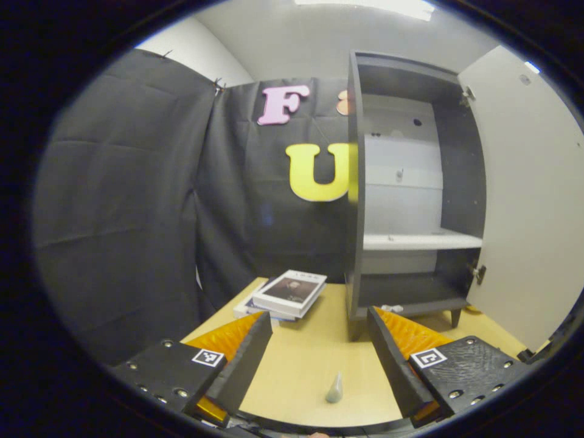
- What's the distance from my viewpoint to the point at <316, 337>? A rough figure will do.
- Approx. 490 millimetres
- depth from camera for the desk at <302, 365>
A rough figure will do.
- Approx. 369 millimetres
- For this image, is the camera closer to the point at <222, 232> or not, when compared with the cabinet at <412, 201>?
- No
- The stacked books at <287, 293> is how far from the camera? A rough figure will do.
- Approx. 591 millimetres
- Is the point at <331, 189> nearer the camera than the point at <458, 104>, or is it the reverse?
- The point at <458, 104>
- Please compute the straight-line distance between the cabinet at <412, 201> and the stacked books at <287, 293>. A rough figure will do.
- Approx. 594 millimetres
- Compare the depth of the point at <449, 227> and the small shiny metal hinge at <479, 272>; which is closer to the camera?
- The small shiny metal hinge at <479, 272>
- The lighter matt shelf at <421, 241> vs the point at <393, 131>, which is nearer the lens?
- The lighter matt shelf at <421, 241>
